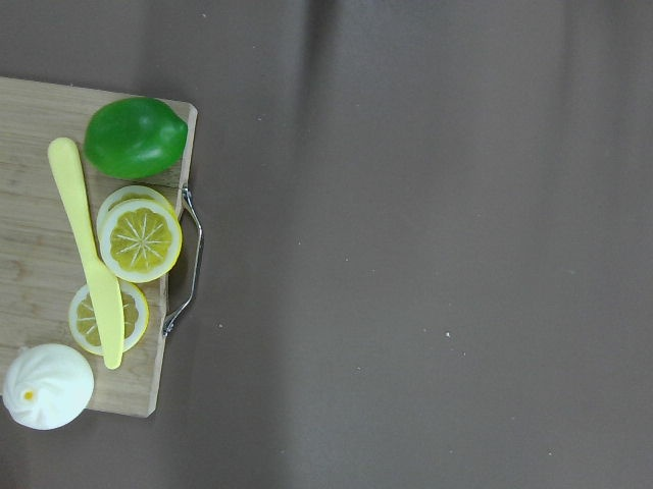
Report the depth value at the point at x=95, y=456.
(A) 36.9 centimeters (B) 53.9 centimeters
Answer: A
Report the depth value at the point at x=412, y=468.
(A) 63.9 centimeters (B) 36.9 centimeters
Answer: B
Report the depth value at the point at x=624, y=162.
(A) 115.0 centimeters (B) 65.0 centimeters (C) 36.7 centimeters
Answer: C
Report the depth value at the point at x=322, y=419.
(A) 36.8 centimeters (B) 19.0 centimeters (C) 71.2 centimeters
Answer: A
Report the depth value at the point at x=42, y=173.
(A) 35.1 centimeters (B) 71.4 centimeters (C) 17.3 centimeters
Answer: A
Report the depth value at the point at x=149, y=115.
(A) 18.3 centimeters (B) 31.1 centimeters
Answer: B
